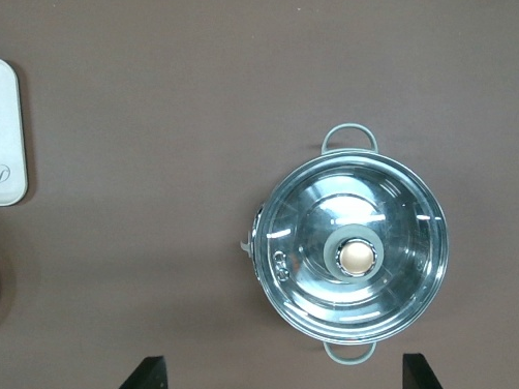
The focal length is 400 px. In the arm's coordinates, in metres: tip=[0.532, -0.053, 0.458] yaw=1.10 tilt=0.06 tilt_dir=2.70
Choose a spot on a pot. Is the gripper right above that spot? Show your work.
Pot: at (346, 247)
Where the gripper would land: (302, 241)
Offset right in the picture ~ 0.052 m
Offset up in the picture ~ 0.008 m
Picture right, in the arm's axes = (cos(yaw), sin(yaw)) = (cos(1.10), sin(1.10)) = (0.454, 0.891)
Picture up, in the arm's axes = (-sin(yaw), cos(yaw)) = (-0.891, 0.454)
Move = offset right * picture right + offset up * picture up = 0.052 * (0.454, 0.891) + 0.008 * (-0.891, 0.454) = (0.016, 0.050) m
New position = tip + move = (0.532, -0.053) + (0.016, 0.050) = (0.548, -0.003) m
Distance to move = sqrt(0.016**2 + 0.050**2) = 0.052 m
Lined up (within 0.02 m)? 0.052 >= 0.02, so no
